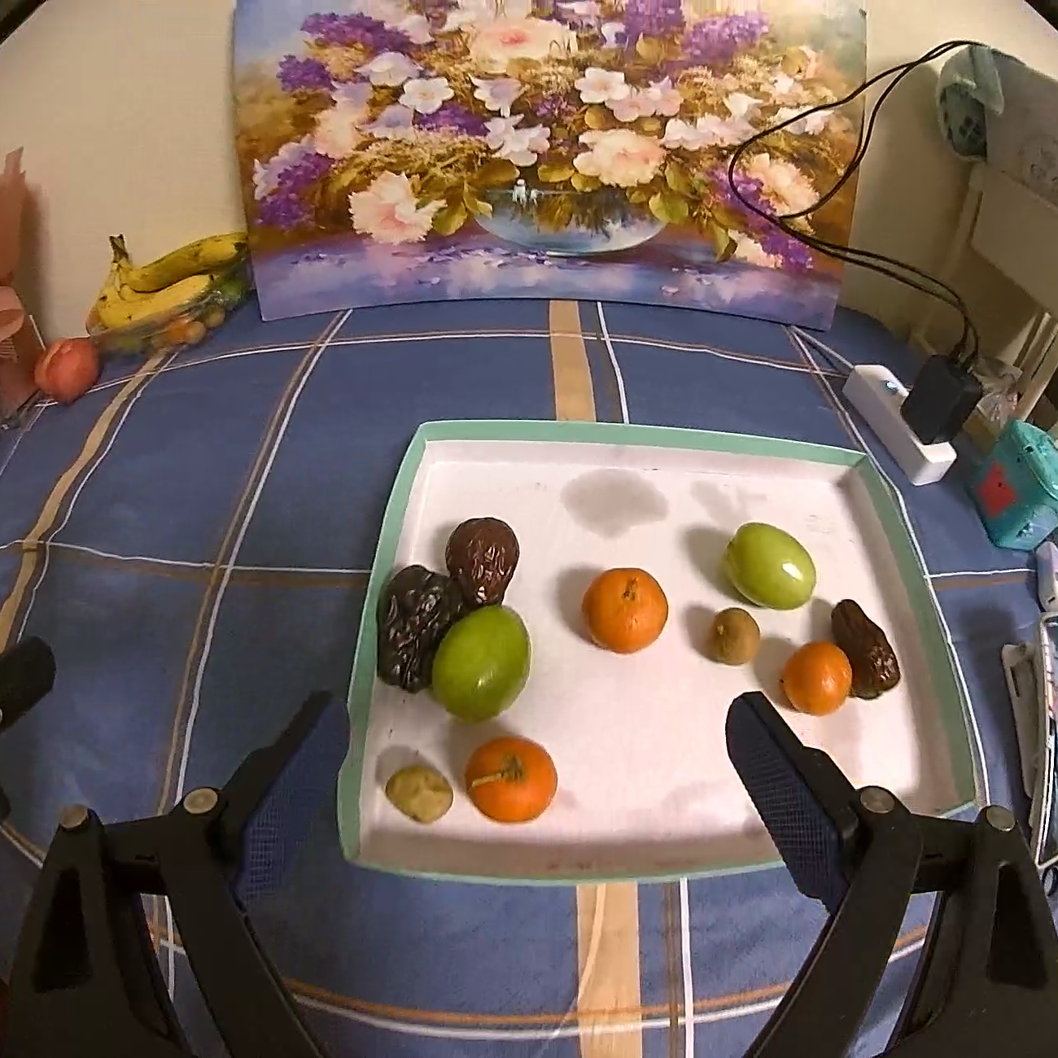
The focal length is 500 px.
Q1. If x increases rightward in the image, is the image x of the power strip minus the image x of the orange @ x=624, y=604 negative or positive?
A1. positive

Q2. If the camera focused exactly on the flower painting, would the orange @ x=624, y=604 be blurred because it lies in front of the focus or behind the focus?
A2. in front of the focus

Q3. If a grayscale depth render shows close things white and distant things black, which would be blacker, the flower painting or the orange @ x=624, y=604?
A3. the flower painting

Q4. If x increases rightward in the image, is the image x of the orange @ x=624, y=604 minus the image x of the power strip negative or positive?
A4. negative

